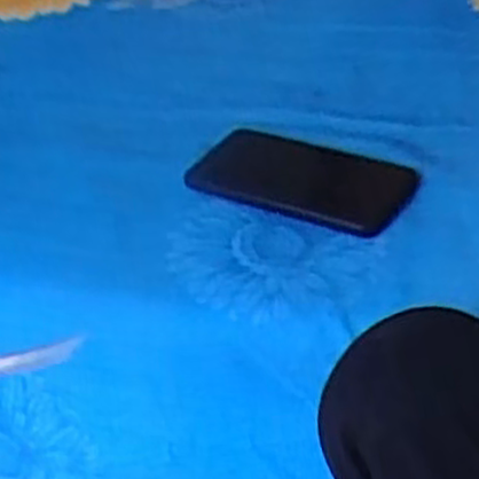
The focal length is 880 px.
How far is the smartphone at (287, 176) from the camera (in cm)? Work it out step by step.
Edge pixels: (200, 156), (405, 207)
True span parallel to the image plane ≈ 14.6 cm
Span in pixels = √((405 − 200)² + (207 − 156)²) = 211 px
Distance = focal length × true span / span in pixels = 880 × 14.6 / 211 = 60.9 cm
